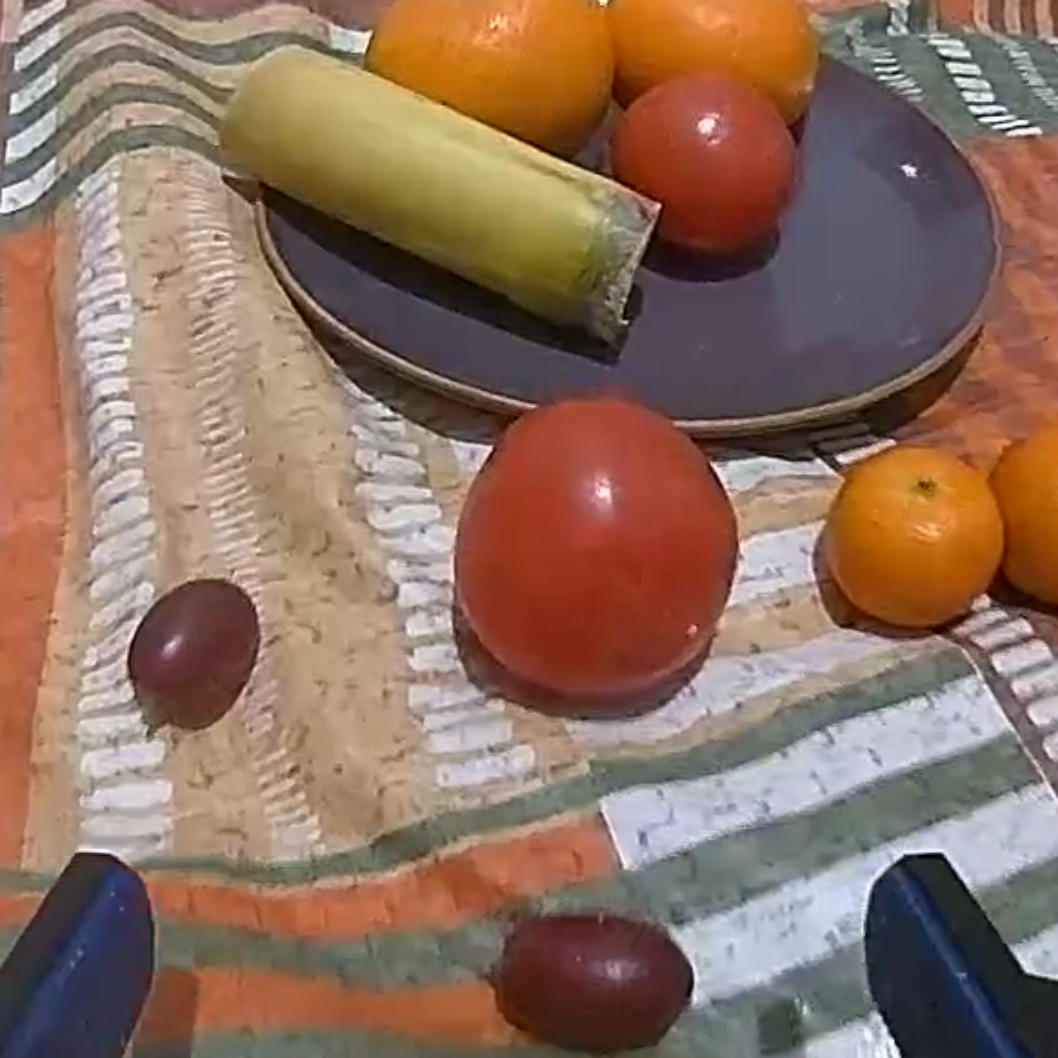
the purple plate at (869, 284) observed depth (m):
0.268
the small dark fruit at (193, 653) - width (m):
0.022
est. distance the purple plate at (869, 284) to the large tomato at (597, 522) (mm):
140
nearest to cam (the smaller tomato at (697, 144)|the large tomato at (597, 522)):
large tomato
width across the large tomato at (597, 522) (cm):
4.5
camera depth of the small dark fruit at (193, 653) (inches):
7.4
